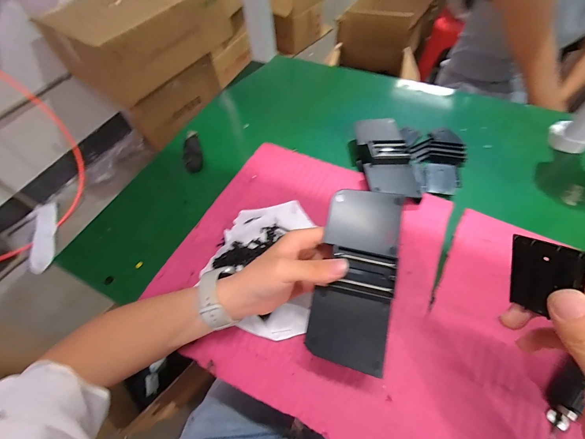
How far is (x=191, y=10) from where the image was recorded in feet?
3.457

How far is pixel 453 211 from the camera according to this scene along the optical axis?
14.81 inches

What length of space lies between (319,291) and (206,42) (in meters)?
1.506

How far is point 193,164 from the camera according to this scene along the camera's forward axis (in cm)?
45.5

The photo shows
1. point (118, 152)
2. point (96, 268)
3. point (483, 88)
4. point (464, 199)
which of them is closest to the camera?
point (464, 199)

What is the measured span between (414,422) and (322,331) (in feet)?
0.424

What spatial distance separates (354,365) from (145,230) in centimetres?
44.3

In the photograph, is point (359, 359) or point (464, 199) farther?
point (464, 199)

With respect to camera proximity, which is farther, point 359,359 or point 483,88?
point 483,88

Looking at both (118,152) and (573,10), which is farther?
(118,152)

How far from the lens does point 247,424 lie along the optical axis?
441 millimetres

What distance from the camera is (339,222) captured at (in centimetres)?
26.8

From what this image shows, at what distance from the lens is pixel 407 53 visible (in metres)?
0.999

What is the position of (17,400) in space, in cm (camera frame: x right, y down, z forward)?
(-21.8, 14.4, 21.3)

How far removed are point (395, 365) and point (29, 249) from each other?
5.584ft

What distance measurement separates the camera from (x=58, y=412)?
0.743 ft

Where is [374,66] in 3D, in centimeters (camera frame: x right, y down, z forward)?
(36.0, -67.0, 118.2)

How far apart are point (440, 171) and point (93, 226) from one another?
1.777 ft

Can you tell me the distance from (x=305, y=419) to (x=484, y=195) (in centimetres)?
37.7

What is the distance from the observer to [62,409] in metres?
0.229

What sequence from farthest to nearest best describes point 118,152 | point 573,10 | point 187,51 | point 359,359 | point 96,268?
point 118,152
point 187,51
point 573,10
point 96,268
point 359,359

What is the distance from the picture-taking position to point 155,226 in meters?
0.516

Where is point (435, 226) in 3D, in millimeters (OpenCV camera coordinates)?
(195, 9, 366)
